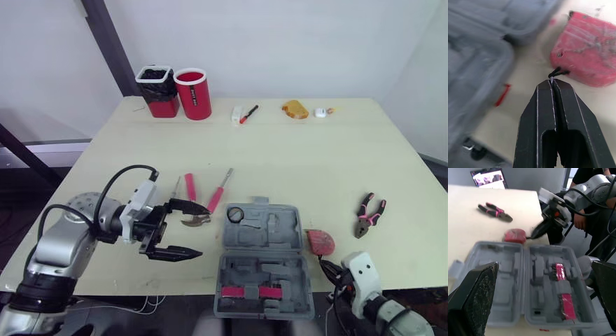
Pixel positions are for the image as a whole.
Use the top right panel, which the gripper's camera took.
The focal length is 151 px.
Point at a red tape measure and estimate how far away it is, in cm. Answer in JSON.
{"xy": [592, 54], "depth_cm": 10.2}
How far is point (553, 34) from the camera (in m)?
0.134
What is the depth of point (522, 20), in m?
0.144
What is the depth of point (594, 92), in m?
0.112
